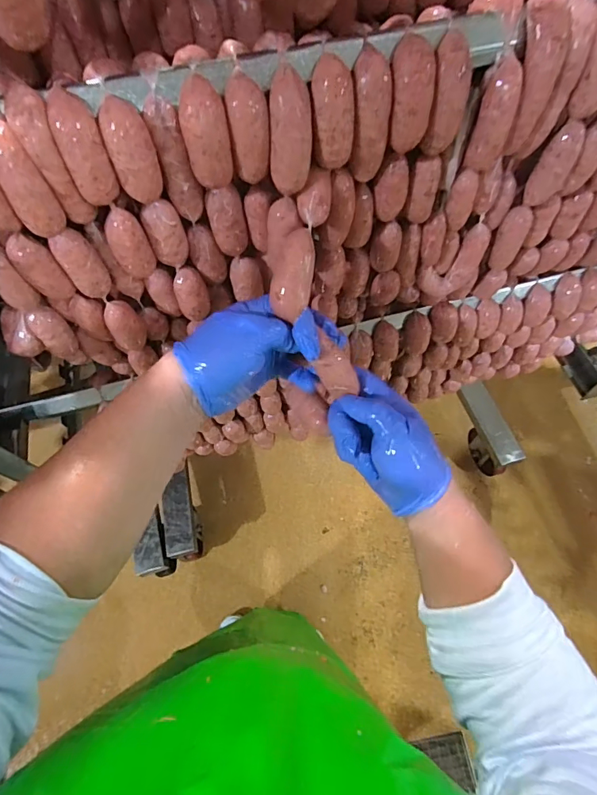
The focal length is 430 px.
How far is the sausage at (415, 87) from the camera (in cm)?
30.9
